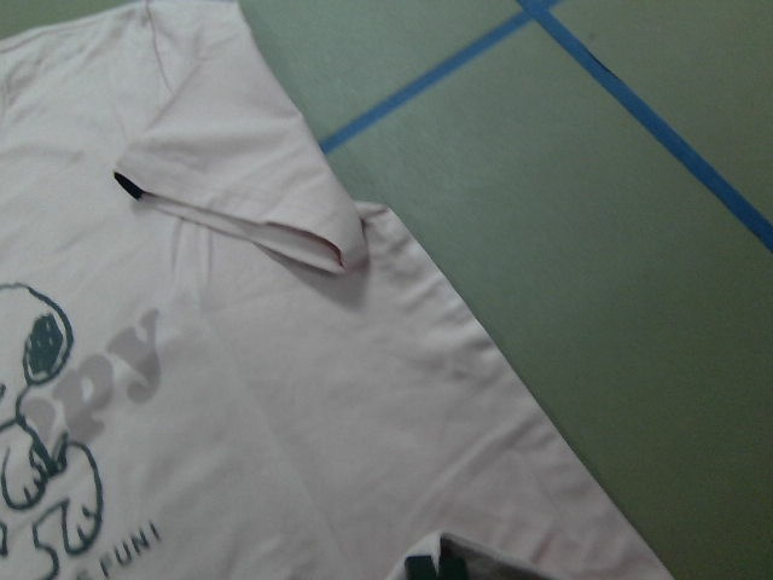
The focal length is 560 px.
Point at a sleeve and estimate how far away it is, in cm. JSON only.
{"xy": [230, 160], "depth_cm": 34.3}
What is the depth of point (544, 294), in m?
0.28
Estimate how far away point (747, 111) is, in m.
0.29
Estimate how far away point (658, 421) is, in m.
0.26
